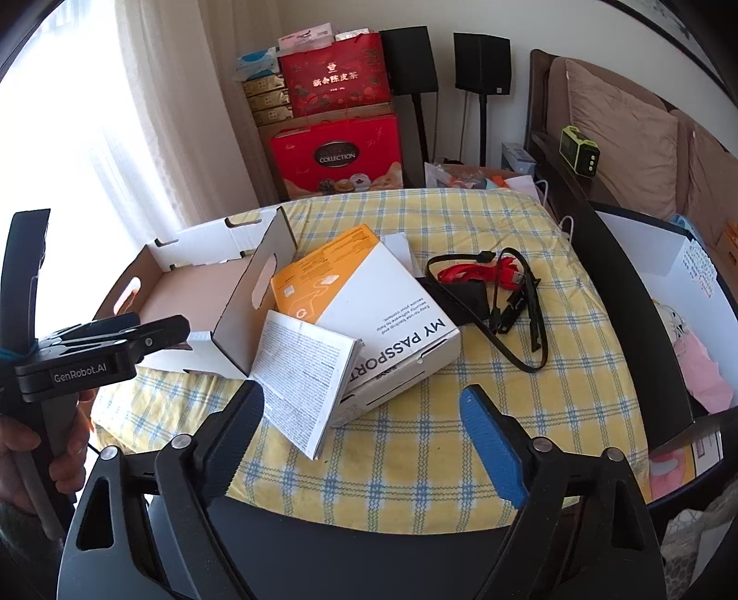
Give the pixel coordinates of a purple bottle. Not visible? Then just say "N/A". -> N/A
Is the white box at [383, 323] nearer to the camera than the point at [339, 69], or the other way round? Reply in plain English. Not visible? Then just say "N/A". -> Depth-wise, of the point at [339, 69] and the white box at [383, 323], the nearer is the white box at [383, 323].
